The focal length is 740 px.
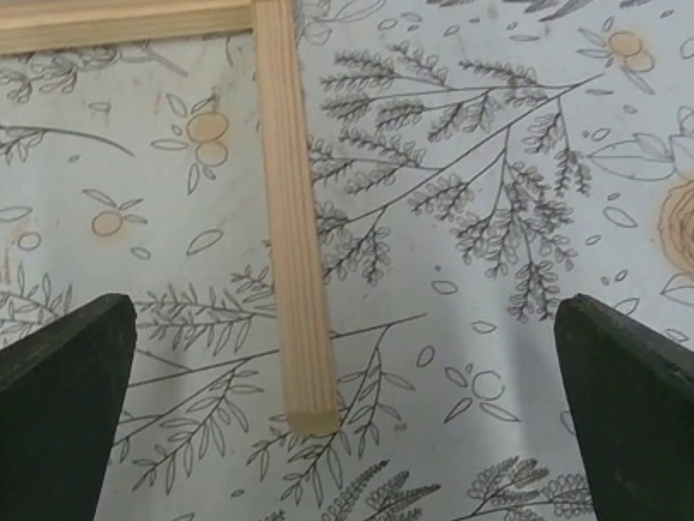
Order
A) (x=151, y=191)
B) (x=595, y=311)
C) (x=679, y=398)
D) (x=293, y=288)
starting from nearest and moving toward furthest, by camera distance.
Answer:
1. (x=679, y=398)
2. (x=595, y=311)
3. (x=293, y=288)
4. (x=151, y=191)

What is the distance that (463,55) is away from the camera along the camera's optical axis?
237 millimetres

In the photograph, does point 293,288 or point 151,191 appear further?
point 151,191

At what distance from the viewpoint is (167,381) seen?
0.639ft

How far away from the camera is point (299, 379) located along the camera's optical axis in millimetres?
174

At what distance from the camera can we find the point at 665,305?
20.2cm

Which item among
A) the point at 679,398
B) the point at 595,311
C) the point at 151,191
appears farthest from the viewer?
the point at 151,191

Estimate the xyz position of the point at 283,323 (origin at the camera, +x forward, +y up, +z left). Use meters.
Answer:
(0.179, -0.015, 0.015)

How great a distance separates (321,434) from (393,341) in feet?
0.101

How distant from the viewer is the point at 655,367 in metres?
0.104

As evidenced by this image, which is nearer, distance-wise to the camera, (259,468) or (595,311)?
(595,311)

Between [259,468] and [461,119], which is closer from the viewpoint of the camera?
[259,468]

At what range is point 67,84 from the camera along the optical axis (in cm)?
23.3

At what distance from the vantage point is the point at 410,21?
0.797ft

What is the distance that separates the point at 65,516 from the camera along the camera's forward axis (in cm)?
11.7

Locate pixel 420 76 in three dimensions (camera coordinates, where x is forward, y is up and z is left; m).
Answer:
(0.234, 0.059, -0.023)

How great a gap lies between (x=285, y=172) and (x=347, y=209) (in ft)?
0.091

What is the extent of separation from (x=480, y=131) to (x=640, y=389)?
130mm

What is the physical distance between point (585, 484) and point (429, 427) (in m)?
0.040

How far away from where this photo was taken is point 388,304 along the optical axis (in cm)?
20.3

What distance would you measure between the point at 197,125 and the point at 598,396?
0.149m

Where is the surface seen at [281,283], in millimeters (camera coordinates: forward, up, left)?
(182, -6, 16)

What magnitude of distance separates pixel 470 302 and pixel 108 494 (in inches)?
4.11
